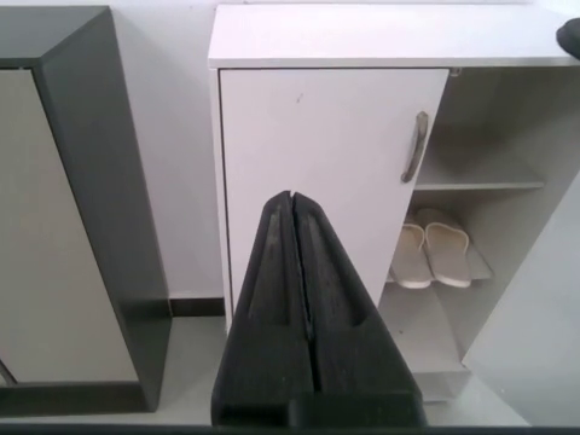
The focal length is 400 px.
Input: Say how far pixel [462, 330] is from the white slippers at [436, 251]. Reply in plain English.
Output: The real-world distance between pixel [462, 330] and the white slippers at [436, 251] is approximately 19.4 centimeters.
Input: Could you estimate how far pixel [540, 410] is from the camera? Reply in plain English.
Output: The depth of pixel [540, 410] is 68.2 centimeters.
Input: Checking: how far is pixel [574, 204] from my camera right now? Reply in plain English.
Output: Along the camera's viewing axis, pixel [574, 204] is 54.9 centimeters out.
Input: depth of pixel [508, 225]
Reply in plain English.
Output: Measured from the camera, pixel [508, 225] is 67.8 centimeters away.
